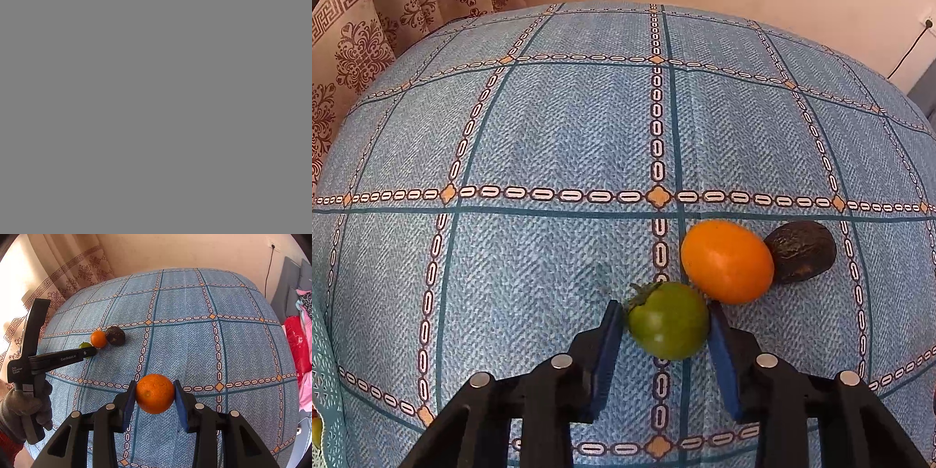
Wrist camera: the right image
Q1. Ignore everything else; how wide is the green tomato located at (669, 320)? Use centimeters.
A1. ~3.4 cm

Q2. need distance the dark wrinkled fruit located at (801, 252) to the smooth orange fruit located at (727, 261)
Use centimeters.
A2. ~3.9 cm

Q3. For the blue checked tablecloth located at (556, 132) and the green tomato located at (669, 320), whose distance to the camera is larger?
A3. the blue checked tablecloth

Q4. The dark wrinkled fruit located at (801, 252) is how far from the camera? Use centimeters.
A4. ~11.8 cm

